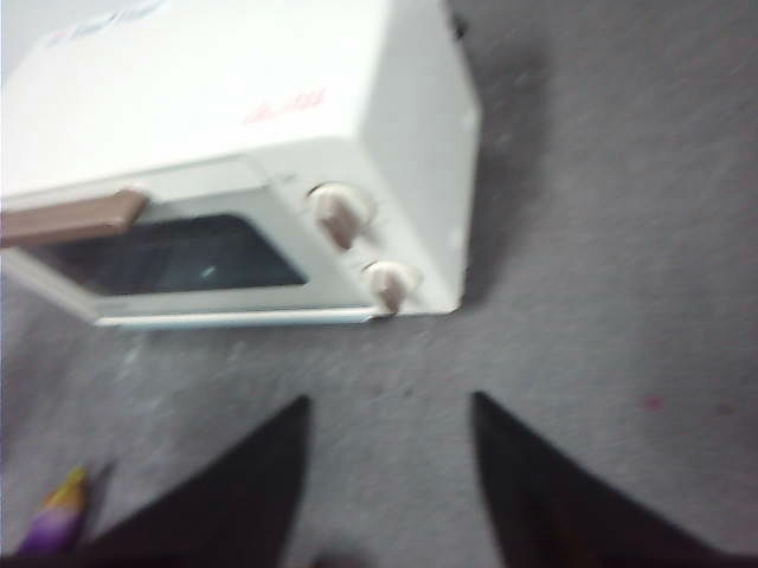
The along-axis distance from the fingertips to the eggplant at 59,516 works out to 21.8 cm.
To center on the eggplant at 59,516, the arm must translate left.
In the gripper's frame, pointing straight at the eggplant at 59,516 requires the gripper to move down.
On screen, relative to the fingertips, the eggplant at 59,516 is lower.
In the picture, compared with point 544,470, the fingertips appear higher.
